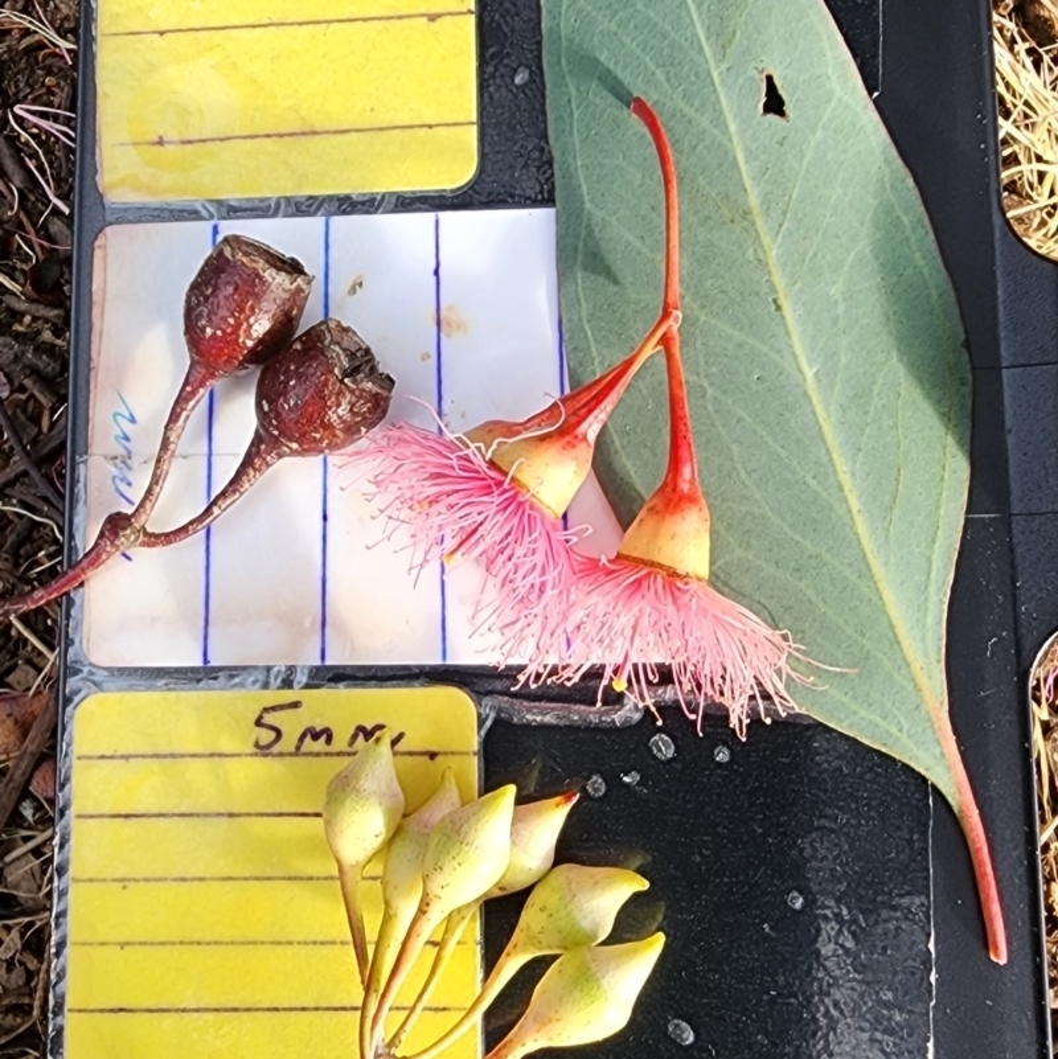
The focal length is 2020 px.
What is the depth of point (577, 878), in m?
0.163
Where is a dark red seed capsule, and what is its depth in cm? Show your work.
Pixel: (322, 392)
Opposite edges: (267, 435), (372, 352)
Size in pixels = √((372 − 267)² + (435 − 352)²) = 134 px
Real size ≈ 1.1 cm
Depth = focal length × real size ÷ size in pixels = 2020 × 1.1 ÷ 134 = 16.6 cm
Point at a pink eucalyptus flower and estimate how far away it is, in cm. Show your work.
Pixel: (669, 575)
Opposite edges: (638, 99), (696, 718)
Size in pixels = √((696 − 638)² + (718 − 99)²) = 622 px
Real size ≈ 4.9 cm
Depth = focal length × real size ÷ size in pixels = 2020 × 4.9 ÷ 622 = 15.9 cm
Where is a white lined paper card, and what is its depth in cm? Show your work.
Pixel: (302, 512)
Opposite edges: (115, 663), (508, 210)
Size in pixels = √((508 − 115)² + (663 − 210)²) = 600 px
Real size ≈ 5.1 cm
Depth = focal length × real size ÷ size in pixels = 2020 × 5.1 ÷ 600 = 17.2 cm
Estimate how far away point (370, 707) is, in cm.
17.0
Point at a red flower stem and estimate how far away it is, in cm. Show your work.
Pixel: (671, 303)
Opposite edges: (639, 97), (687, 493)
Size in pixels = √((687 − 639)² + (493 − 97)²) = 399 px
Real size ≈ 3.0 cm
Depth = focal length × real size ÷ size in pixels = 2020 × 3.0 ÷ 399 = 15.2 cm
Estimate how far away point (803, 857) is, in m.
0.166
